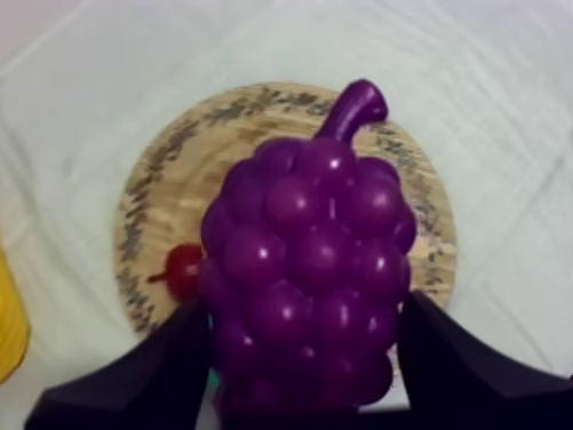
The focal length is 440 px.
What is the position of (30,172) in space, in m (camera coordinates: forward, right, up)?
(0.429, -0.283, 0.048)

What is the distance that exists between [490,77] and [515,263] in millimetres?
228

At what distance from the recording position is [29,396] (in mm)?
365

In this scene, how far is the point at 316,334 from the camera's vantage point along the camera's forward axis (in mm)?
114

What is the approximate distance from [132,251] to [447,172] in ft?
1.073

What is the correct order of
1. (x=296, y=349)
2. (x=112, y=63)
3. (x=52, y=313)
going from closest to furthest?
(x=296, y=349), (x=52, y=313), (x=112, y=63)

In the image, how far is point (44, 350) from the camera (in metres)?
0.379

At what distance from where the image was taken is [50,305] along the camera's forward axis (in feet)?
1.287

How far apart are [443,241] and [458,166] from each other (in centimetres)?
9.1

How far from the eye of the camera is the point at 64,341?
383 mm

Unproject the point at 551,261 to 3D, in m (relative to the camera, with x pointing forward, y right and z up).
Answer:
(0.418, 0.289, -0.050)

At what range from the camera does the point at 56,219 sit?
1.365 ft

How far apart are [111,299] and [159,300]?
53 millimetres

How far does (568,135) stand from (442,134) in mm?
184

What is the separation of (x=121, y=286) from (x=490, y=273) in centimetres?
36.1

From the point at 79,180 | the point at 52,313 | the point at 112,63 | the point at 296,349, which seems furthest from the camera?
the point at 112,63

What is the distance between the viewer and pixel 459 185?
438mm

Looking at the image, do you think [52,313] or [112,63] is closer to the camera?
[52,313]

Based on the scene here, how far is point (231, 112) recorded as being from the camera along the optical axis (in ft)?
1.442

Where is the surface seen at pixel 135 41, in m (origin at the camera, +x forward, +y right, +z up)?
(0.475, -0.179, 0.206)

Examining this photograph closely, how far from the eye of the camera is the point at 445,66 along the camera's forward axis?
1.573 ft

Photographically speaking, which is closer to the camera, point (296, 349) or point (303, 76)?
point (296, 349)

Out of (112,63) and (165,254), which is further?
(112,63)
